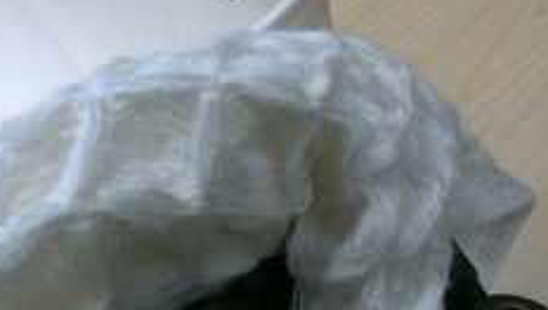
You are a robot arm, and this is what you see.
Q1. What is the true 3D distance from the spot at column 497, row 207 to the spot at column 161, row 263, in mm? Number only.
A1. 55

Q2. the spot at column 331, row 1 or the white cloth seen at column 149, row 221 nearer to camera
A2. white cloth seen at column 149, row 221

Q3. Pick the farther one: the spot at column 542, row 252 or the spot at column 497, row 207.
A3. spot at column 542, row 252

Q4. What distance is there between the white cloth seen at column 149, row 221 and the spot at column 171, row 225, in mm? Number only.
A4. 3

